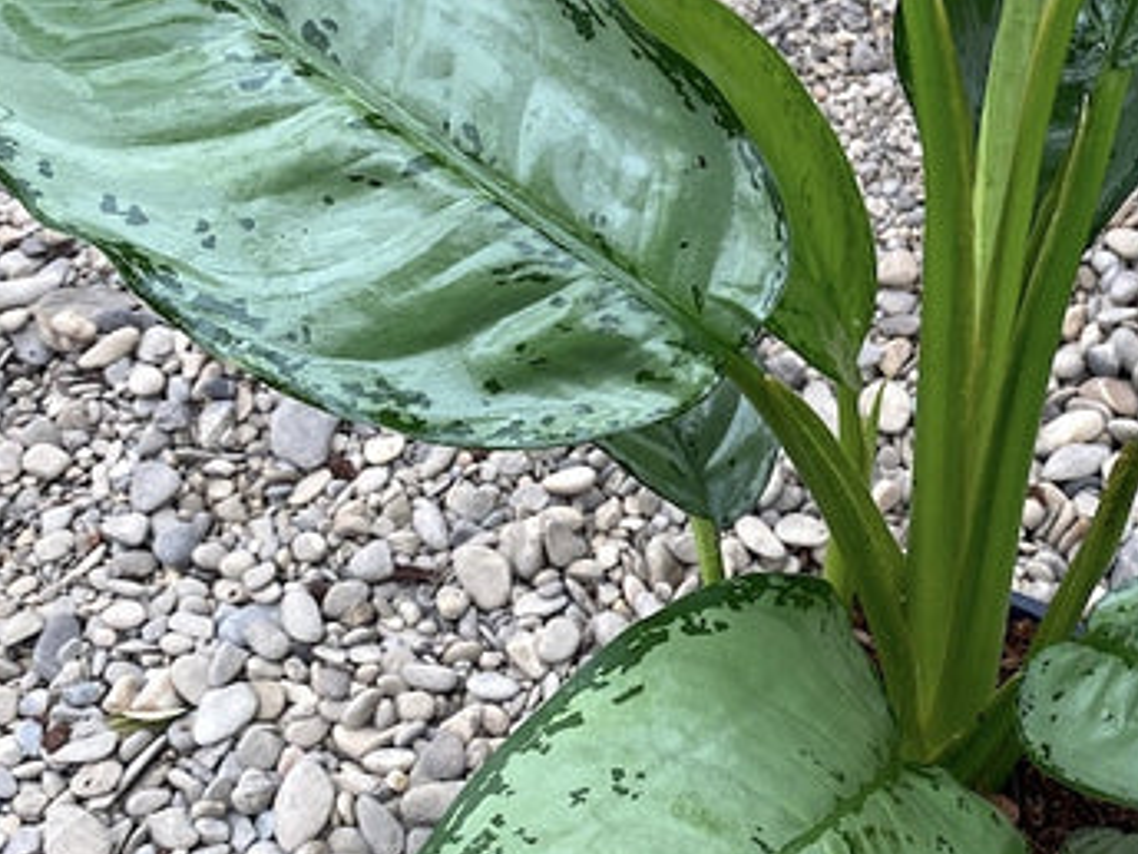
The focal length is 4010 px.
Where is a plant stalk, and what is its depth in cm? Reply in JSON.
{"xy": [845, 531], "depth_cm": 103.9}
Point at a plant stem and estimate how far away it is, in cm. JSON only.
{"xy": [941, 299], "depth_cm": 97.8}
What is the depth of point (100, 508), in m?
1.373
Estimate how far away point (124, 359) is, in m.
1.424
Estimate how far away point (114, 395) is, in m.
1.411
